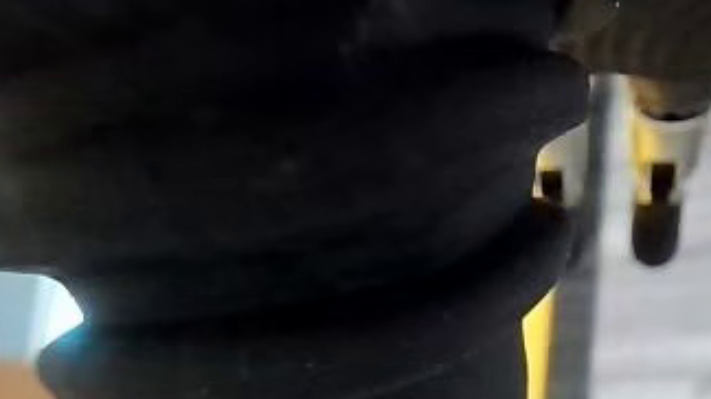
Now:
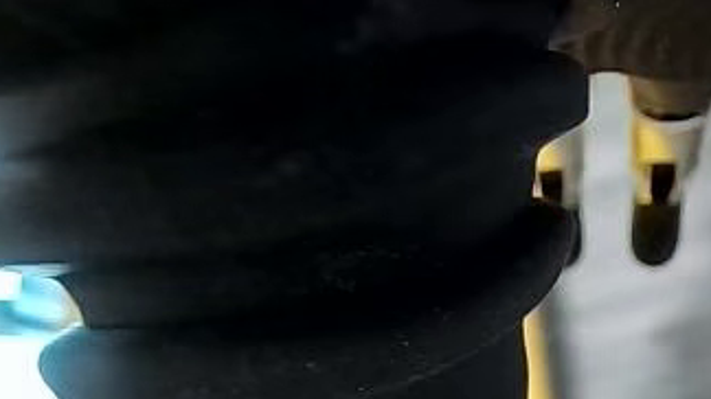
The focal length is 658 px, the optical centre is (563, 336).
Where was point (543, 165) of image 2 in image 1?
on the gripper
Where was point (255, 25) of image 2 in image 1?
on the gripper
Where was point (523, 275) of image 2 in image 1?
on the gripper
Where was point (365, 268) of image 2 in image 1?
on the gripper
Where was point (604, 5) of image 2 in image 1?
on the gripper
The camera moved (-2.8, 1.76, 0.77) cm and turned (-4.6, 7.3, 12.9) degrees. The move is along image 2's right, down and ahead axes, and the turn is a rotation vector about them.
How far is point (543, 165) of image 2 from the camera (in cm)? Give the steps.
Match in image 1: it moves with the camera, so can't triangulate
Estimated depth ≈ 15.4 cm
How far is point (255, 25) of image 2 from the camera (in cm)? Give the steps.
Match in image 1: it moves with the camera, so can't triangulate
Estimated depth ≈ 4.7 cm
